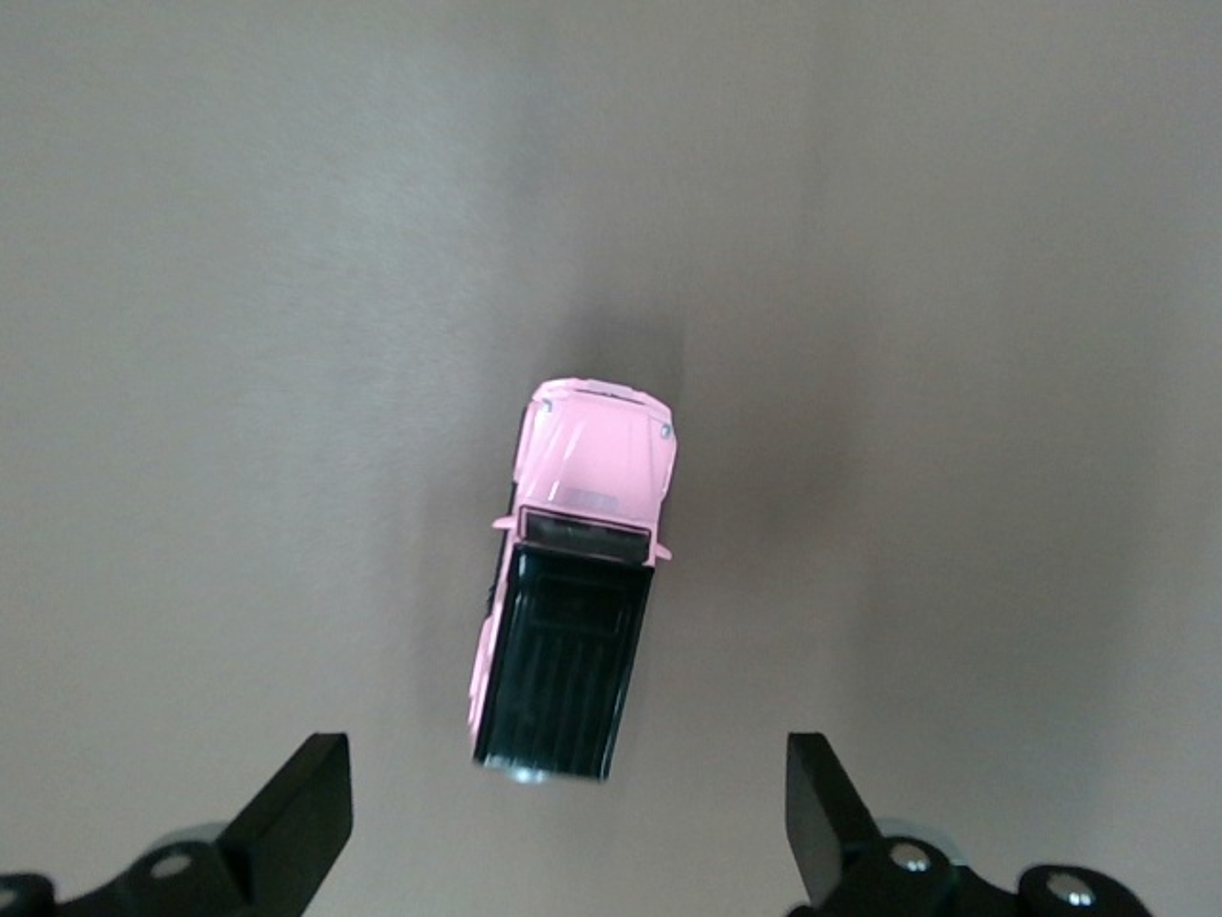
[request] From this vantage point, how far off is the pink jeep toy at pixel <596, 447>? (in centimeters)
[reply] 23 centimeters
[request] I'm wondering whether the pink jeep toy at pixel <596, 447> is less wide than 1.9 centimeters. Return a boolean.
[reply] false
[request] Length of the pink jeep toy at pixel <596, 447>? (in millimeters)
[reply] 125 millimeters
